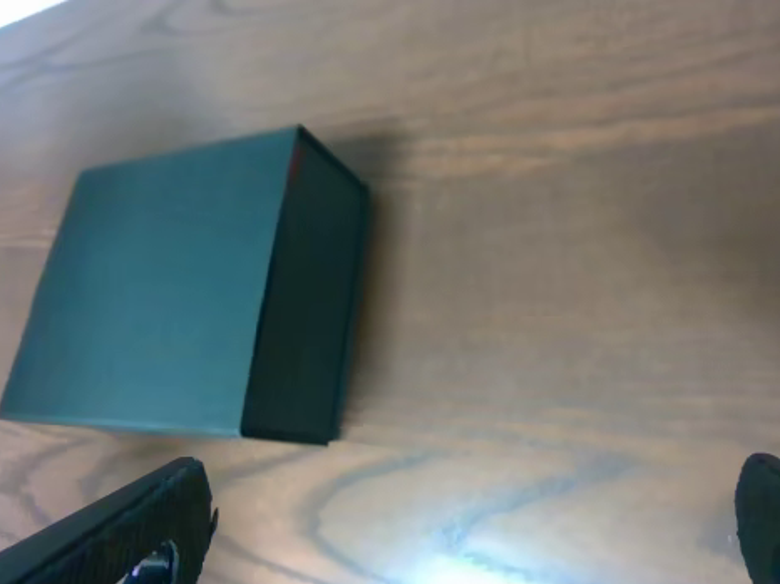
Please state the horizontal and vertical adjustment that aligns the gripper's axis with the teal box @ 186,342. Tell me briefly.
It's 154mm left and 74mm down in the gripper's frame.
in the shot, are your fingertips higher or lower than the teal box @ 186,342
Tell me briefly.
The fingertips are lower in the shot.
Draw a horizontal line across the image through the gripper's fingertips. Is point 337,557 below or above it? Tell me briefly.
Point 337,557 appears below the gripper's fingertips in the image.
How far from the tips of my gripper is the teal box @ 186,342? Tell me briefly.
Straight-line range from the fingertips to the teal box @ 186,342: 253mm.
